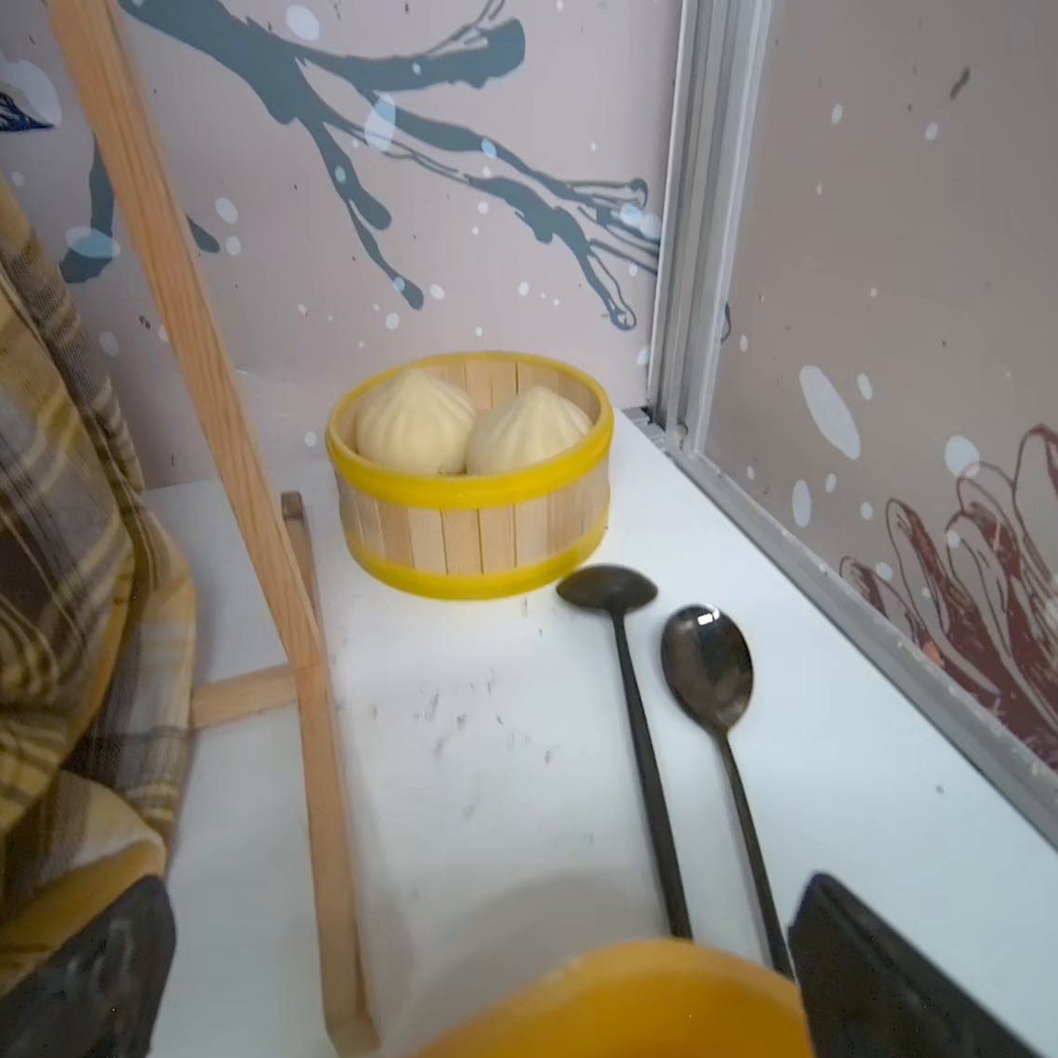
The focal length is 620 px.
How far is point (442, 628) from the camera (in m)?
0.312
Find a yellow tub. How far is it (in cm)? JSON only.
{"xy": [448, 535], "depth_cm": 30.7}
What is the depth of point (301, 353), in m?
0.470
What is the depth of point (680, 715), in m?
0.260
